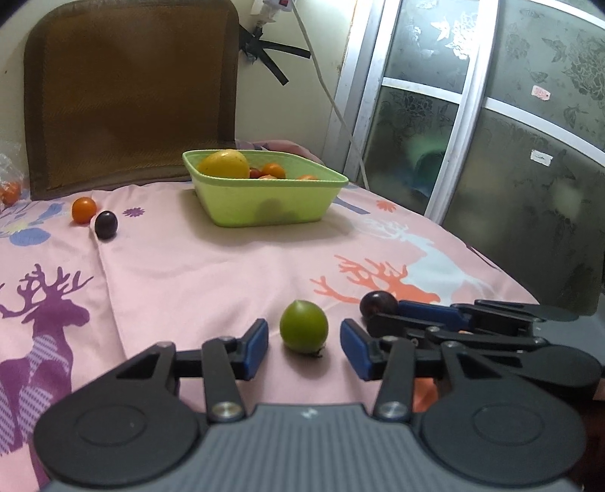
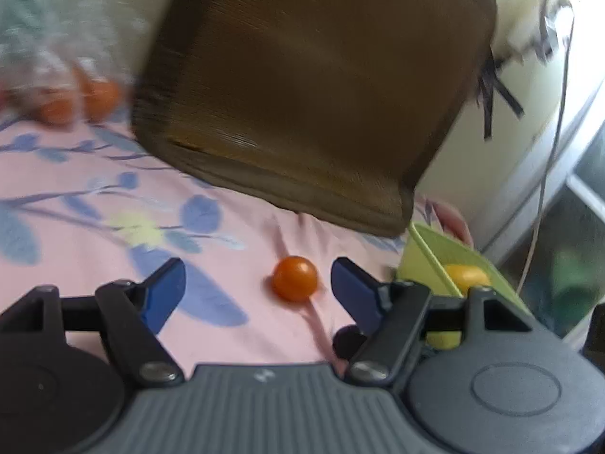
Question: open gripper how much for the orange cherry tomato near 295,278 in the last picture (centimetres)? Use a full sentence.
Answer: The true width of the orange cherry tomato near 295,278 in the last picture is 3.1 centimetres.

